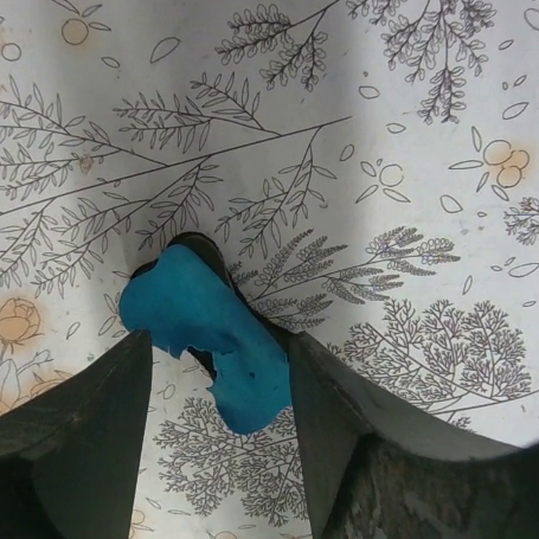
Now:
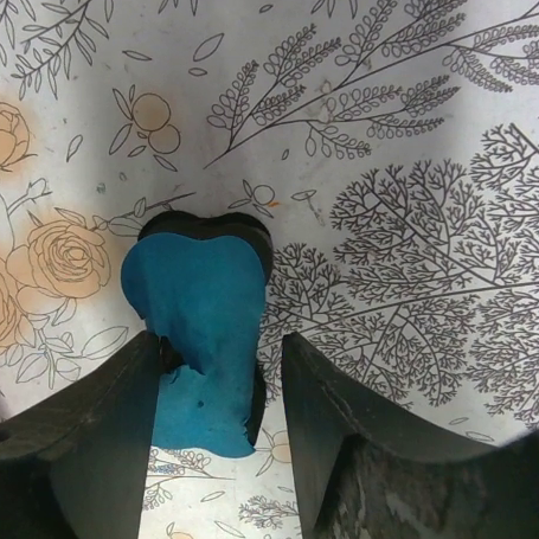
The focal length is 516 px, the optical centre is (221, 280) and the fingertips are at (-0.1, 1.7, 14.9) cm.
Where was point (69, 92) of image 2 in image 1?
[72, 295]
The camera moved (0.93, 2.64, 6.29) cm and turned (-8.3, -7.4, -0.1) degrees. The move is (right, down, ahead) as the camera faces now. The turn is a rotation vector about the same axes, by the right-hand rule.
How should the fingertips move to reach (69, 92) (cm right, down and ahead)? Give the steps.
Match in image 1: (72, 295)
Lens distortion: small
Without the rotation = (72, 295) rotated by (8.3, 7.4, 0.1) degrees = (141, 220)
Parallax in y = 220 - 92 = 128 px
Pixels from centre = 220 - 280 = -60 px
Depth = (focal length * move down - pixels from centre * move ahead) / parallax = (516 * 2.64 - (-60) * 6.29) / 128 = (1362.24 - (-377.4)) / 128 = 1739.64 / 128 = 13.6 cm
Right of the camera = (x - centre x) * depth / focal length = (69 - 221) * 13.6 / 516 = -4.0 cm
Down from the camera = (y - centre y) * depth / focal length = (92 - 280) * 13.6 / 516 = -5.0 cm
From the fingertips = (right, down, depth) - fingertips = (-4.0, -5.0, 13.6) - (-0.1, 1.7, 14.9) = (-3.9, -6.7, -1.3) cm
Between the fingers? no
